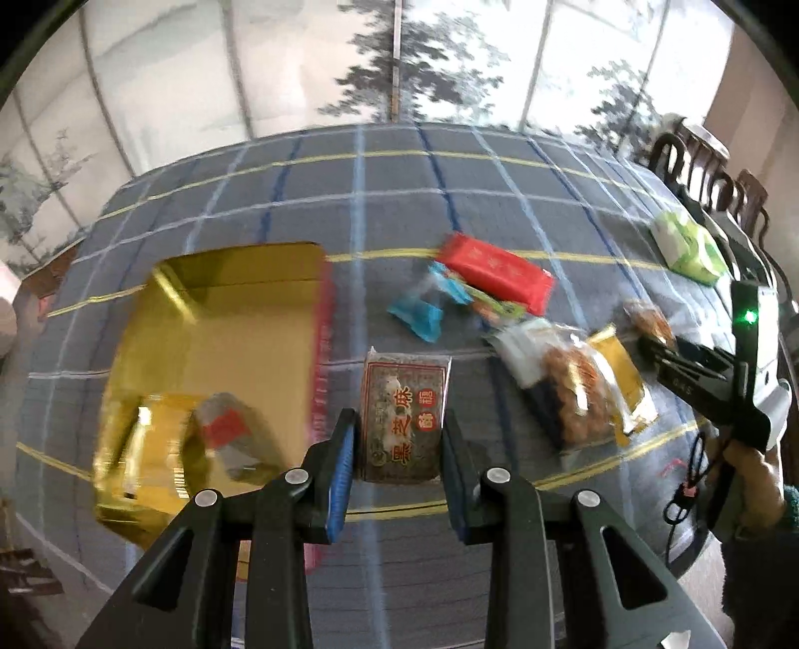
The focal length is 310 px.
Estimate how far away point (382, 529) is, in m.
0.173
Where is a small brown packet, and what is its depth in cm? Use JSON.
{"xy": [403, 388], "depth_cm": 11.0}
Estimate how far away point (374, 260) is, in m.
0.281
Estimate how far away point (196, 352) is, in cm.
22.9
